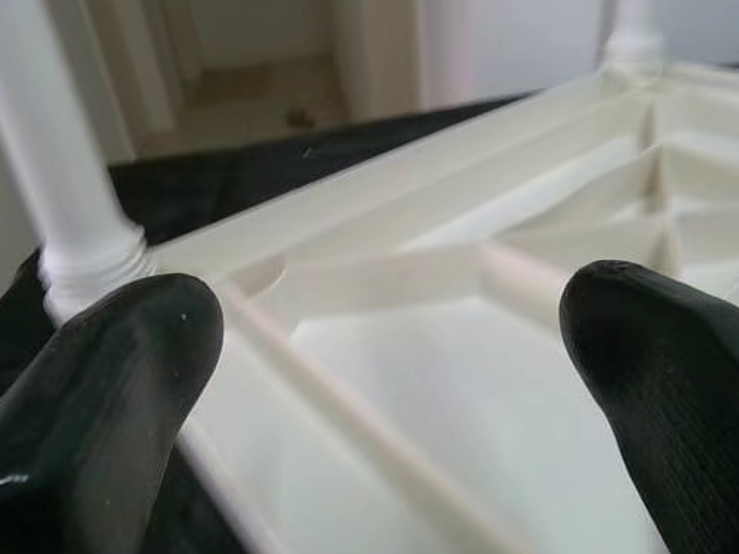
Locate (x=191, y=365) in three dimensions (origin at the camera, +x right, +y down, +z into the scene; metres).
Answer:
(-0.026, 0.013, 0.088)

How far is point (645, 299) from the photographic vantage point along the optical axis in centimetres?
8.4

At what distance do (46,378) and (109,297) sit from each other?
2.4 centimetres

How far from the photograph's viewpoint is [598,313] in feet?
0.308

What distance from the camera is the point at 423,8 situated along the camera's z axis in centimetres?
85.6

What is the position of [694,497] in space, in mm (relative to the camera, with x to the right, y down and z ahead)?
(38, 26, 73)

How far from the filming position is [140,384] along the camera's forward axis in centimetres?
6.9

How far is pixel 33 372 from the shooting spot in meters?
0.065

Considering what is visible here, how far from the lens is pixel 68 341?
69 millimetres

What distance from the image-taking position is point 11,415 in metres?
0.059

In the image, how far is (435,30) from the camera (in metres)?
0.828

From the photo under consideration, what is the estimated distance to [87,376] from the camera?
0.063 metres

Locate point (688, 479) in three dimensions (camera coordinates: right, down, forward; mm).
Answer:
(38, 24, 74)
